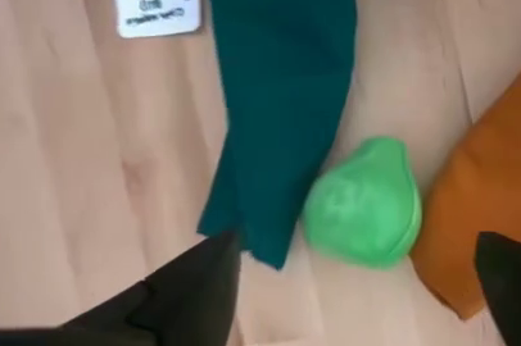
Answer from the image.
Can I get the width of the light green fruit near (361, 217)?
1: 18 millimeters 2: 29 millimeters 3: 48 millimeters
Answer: 3: 48 millimeters
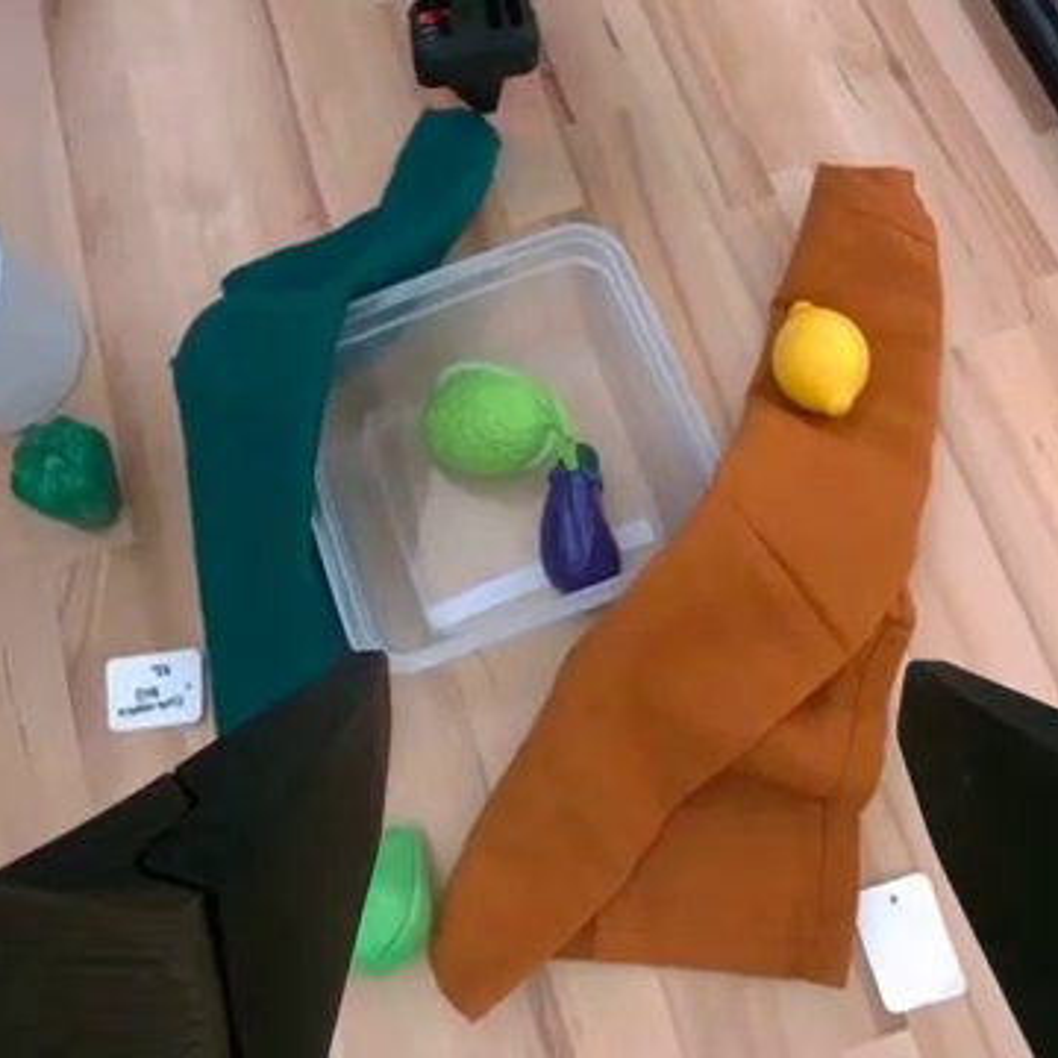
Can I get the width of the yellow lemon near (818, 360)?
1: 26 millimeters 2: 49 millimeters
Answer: 2: 49 millimeters
